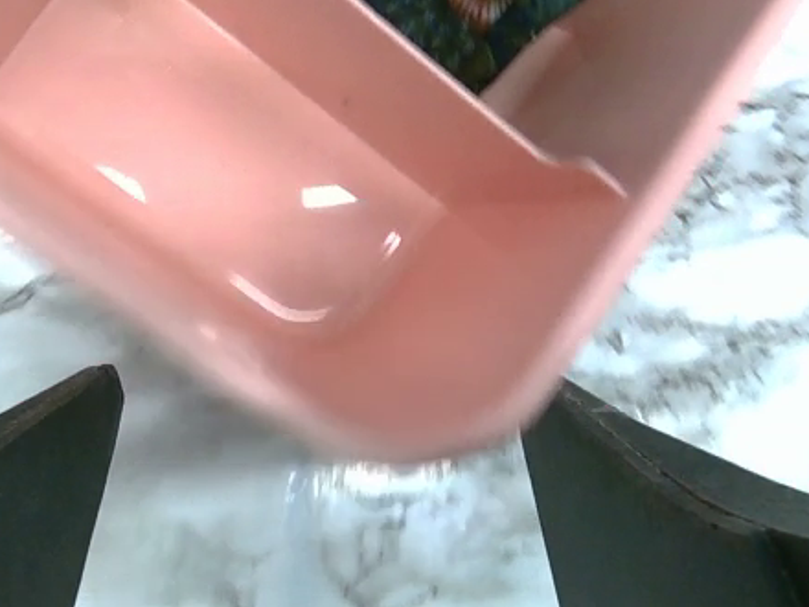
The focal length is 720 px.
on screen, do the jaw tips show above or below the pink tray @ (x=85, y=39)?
below
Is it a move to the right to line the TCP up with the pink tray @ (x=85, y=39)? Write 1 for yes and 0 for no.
0
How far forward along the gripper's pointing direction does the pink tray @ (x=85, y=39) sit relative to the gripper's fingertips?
7.6 centimetres
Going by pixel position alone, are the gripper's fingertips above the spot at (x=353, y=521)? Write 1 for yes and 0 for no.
1
